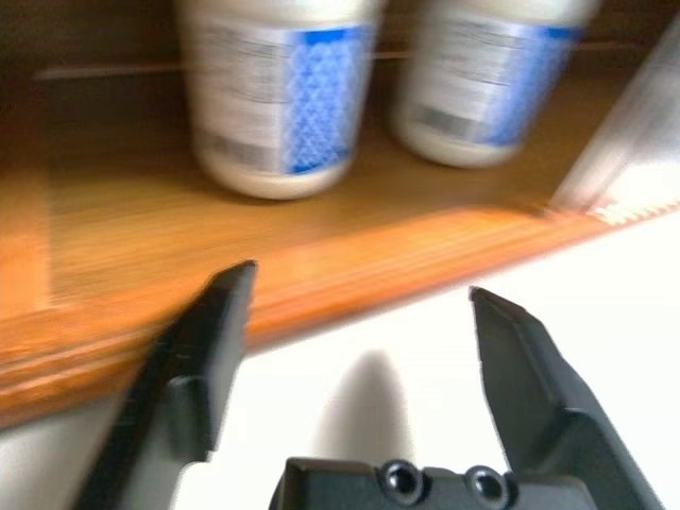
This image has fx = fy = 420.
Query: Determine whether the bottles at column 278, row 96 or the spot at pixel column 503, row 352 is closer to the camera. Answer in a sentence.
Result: Between the bottles at column 278, row 96 and the spot at pixel column 503, row 352, the one closer to the camera is the spot at pixel column 503, row 352.
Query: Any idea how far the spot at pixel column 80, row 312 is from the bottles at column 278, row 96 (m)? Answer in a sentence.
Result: The real-world distance between the spot at pixel column 80, row 312 and the bottles at column 278, row 96 is approximately 0.081 metres.
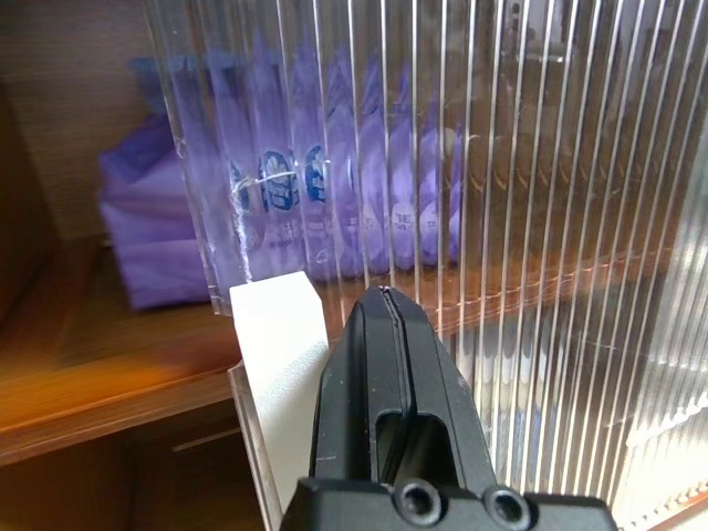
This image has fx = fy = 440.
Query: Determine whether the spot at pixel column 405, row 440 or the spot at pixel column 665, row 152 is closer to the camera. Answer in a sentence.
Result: Between the spot at pixel column 405, row 440 and the spot at pixel column 665, row 152, the one closer to the camera is the spot at pixel column 405, row 440.
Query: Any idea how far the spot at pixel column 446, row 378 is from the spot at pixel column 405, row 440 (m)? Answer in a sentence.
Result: The real-world distance between the spot at pixel column 446, row 378 and the spot at pixel column 405, row 440 is approximately 0.013 metres.
